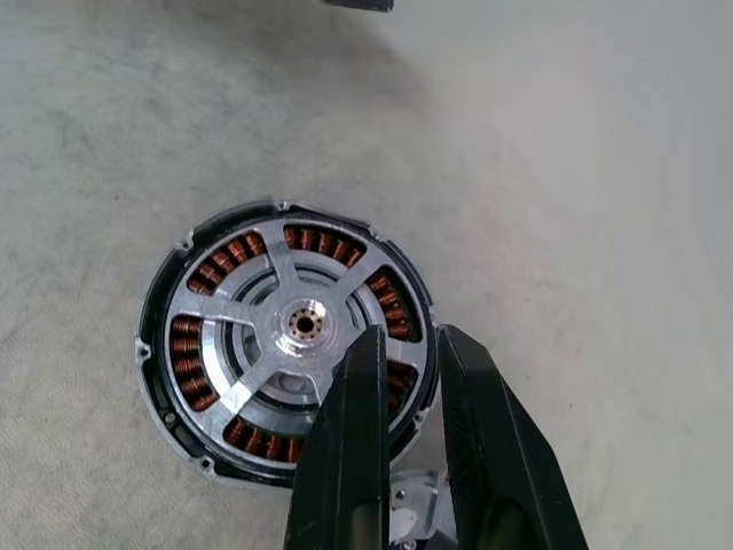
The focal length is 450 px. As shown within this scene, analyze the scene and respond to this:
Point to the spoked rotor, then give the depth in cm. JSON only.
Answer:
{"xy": [258, 313], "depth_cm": 11.0}

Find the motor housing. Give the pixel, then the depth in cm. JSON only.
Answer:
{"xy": [173, 345], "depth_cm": 10.7}

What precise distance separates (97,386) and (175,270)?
0.140 feet

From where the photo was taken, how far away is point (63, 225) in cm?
13.9

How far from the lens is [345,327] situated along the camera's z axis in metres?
0.111

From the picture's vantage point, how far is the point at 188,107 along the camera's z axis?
17.4 centimetres

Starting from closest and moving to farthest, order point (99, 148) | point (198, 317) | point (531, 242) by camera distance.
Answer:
point (198, 317) → point (99, 148) → point (531, 242)

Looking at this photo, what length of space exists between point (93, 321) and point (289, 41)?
0.152 m

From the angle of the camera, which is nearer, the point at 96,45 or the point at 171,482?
the point at 171,482

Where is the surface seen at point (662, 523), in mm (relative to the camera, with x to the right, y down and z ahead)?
(115, 95, 170)

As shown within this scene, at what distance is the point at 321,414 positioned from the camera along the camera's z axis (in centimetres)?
7.5

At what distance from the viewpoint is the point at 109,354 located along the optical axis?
0.421 ft

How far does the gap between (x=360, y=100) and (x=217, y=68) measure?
64mm

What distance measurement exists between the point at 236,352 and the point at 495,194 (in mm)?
151

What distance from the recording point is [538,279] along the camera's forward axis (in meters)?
0.200

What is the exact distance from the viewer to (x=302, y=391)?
11.0 centimetres

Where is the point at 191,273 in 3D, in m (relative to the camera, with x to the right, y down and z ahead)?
(-0.042, 0.000, 0.111)

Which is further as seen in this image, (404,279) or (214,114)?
(214,114)

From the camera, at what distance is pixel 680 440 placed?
19.0 centimetres
